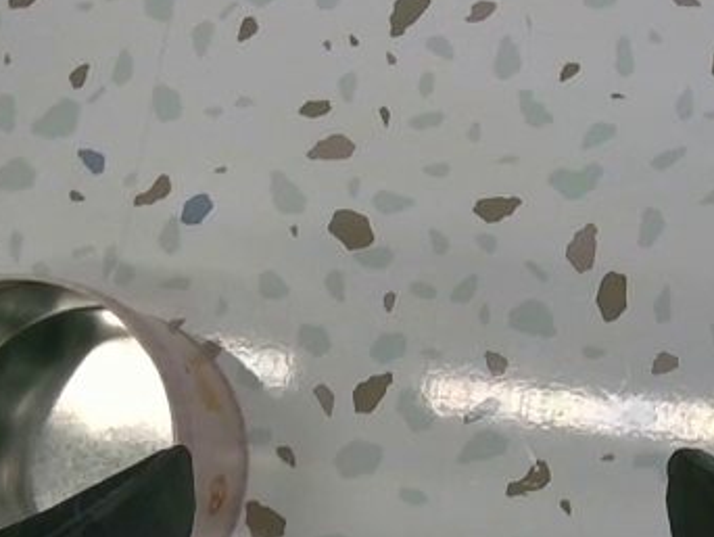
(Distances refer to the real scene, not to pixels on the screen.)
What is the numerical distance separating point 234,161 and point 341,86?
0.188ft

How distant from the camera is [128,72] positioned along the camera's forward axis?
400 mm

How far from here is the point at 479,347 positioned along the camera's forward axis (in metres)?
0.331

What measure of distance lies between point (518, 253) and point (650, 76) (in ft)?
0.308

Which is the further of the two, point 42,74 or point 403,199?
point 42,74

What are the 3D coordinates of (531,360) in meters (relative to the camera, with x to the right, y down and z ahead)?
(0.070, 0.037, 0.325)

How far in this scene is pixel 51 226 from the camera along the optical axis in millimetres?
387

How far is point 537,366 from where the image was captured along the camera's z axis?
0.324m

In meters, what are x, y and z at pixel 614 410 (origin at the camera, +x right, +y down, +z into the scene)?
(0.102, 0.056, 0.312)

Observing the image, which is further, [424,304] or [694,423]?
[424,304]

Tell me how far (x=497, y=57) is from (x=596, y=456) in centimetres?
17.5

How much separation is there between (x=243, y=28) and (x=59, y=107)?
0.093m

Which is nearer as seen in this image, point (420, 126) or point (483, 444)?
point (483, 444)

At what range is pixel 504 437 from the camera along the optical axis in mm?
319

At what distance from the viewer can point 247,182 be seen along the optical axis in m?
0.372

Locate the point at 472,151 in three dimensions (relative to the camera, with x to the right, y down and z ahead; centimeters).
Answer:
(5.0, -4.9, 35.4)

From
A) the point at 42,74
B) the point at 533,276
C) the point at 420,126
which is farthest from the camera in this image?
the point at 42,74

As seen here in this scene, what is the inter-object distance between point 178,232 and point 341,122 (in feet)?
0.282

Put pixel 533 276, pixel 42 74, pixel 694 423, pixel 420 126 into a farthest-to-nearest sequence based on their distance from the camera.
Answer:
pixel 42 74, pixel 420 126, pixel 533 276, pixel 694 423

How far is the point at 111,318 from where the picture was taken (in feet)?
1.194

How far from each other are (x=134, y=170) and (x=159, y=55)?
2.18 inches

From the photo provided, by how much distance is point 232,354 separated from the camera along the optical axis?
0.353m

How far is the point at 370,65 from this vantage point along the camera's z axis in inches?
14.74
